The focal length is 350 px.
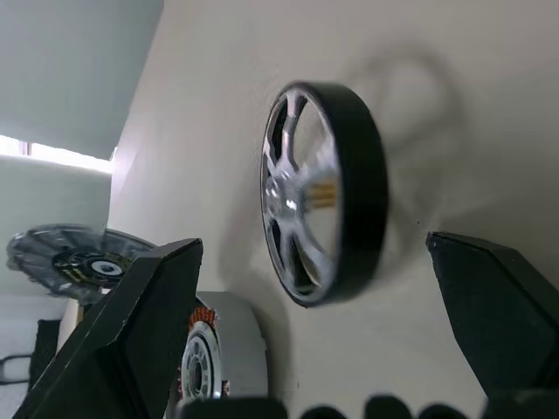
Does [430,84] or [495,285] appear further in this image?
[430,84]

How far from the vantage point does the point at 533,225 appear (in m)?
0.089

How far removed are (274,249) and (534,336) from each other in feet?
0.296

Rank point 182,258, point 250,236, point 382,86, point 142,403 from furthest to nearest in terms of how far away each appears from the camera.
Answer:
1. point 250,236
2. point 382,86
3. point 182,258
4. point 142,403

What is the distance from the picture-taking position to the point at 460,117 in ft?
0.347

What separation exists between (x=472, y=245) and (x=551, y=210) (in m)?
0.025

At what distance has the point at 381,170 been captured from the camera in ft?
0.289

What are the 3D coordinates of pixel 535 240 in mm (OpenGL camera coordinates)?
(68, -8, -88)

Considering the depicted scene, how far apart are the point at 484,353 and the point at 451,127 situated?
6.7cm

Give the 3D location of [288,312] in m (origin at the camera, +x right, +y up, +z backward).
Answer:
(0.007, -0.050, -0.166)

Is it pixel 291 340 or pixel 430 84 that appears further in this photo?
pixel 291 340

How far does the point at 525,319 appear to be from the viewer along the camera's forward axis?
6.5 cm

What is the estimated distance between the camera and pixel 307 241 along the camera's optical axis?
11.8cm

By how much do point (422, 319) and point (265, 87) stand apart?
0.556 feet

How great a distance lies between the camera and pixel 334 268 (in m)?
0.095

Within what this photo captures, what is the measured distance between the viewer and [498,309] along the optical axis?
72 millimetres

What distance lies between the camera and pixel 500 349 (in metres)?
0.072

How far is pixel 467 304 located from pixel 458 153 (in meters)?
0.047

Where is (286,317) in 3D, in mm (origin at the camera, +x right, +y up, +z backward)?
(5, -53, -166)

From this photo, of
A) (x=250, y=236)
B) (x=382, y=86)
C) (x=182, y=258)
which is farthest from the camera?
(x=250, y=236)

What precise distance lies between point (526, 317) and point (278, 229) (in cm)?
8.5

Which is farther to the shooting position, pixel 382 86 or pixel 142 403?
pixel 382 86

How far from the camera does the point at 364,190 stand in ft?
0.280
